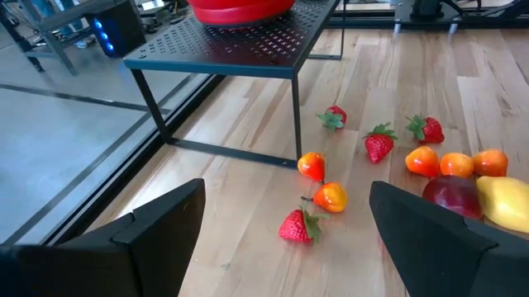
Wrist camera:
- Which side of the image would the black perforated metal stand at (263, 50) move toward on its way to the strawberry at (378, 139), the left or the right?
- Right.
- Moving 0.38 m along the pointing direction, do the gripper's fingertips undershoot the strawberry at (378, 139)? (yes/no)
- No.
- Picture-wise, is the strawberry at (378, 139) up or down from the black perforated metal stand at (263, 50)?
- Down.
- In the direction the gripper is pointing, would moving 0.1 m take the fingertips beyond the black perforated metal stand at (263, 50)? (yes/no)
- No.
